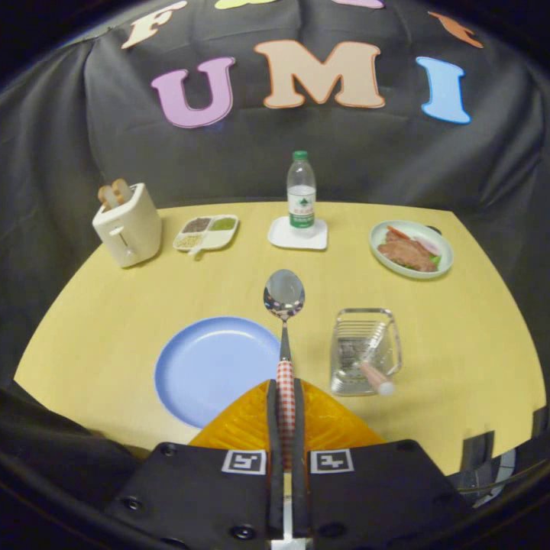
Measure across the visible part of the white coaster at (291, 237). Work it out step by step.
Real size ≈ 14.4 cm
Opposite edges: (269, 231), (327, 234)
Apparent size = √((327 - 269)² + (234 - 231)²) = 58 px
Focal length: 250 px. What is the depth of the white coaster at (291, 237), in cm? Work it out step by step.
Depth = focal length · real size / apparent size = 250 · 14.4 / 58 = 62.1 cm
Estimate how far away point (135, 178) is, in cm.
77.2
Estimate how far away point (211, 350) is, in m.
0.375
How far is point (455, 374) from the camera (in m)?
0.305
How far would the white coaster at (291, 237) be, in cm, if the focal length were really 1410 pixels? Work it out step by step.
Depth = focal length · real size / apparent size = 1410 · 14.4 / 58 = 350.1 cm
